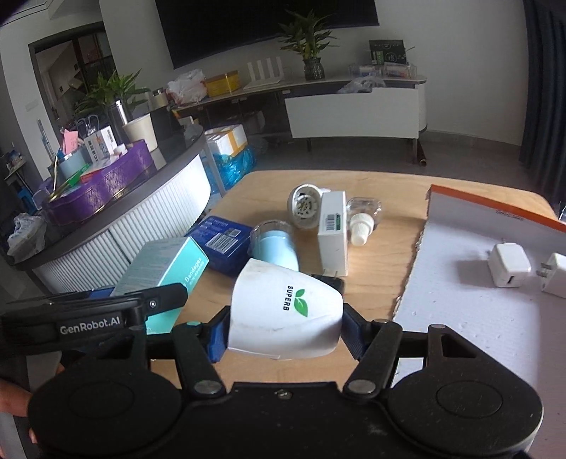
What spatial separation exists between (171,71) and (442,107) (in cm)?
184.5

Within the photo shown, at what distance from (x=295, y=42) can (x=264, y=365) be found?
151.6 cm

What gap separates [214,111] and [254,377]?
5.078ft

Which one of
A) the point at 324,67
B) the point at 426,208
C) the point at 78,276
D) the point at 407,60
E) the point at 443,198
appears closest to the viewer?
the point at 443,198

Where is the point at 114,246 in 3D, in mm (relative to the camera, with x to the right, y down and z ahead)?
(-382, -1, 507)

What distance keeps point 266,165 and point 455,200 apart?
1270mm

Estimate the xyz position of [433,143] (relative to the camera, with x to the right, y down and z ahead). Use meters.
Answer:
(0.896, -0.625, 1.305)

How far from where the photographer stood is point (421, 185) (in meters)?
0.361

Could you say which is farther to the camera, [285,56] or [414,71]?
[285,56]

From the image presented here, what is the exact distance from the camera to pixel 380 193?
0.365 meters

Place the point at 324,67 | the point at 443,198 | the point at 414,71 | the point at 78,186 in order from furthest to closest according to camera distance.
the point at 324,67 → the point at 414,71 → the point at 78,186 → the point at 443,198

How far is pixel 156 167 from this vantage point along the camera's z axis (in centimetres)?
50.9

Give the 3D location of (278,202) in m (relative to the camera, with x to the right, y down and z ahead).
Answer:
(-0.009, -0.069, 0.399)

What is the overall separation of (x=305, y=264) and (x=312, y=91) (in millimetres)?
1114

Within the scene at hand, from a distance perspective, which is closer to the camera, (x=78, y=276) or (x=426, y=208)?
(x=426, y=208)

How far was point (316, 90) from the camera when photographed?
108.5 cm

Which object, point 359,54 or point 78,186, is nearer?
point 78,186

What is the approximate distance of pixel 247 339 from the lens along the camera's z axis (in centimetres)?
11.0

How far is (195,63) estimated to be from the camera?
4.636 feet

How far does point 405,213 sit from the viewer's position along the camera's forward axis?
31.9 centimetres

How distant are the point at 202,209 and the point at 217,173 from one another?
0.154 metres

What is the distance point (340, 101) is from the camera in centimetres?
98.3

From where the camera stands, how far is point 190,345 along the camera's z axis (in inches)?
3.01
